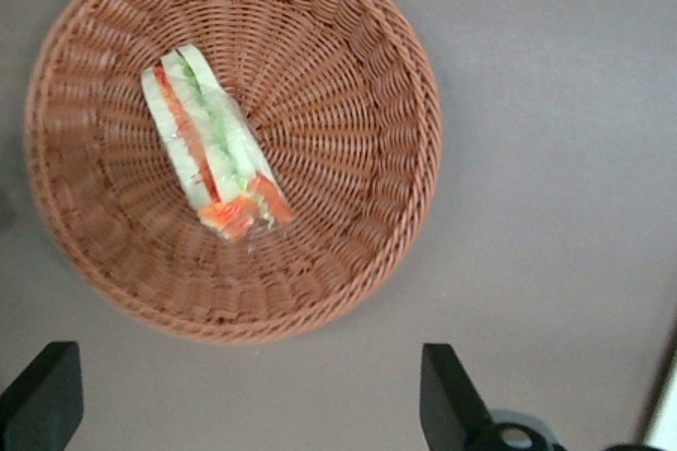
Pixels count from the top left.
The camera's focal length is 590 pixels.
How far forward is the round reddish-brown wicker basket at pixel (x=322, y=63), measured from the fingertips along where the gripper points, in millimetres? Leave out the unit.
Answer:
294
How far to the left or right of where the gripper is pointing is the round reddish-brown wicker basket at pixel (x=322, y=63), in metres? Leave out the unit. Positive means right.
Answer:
0.032
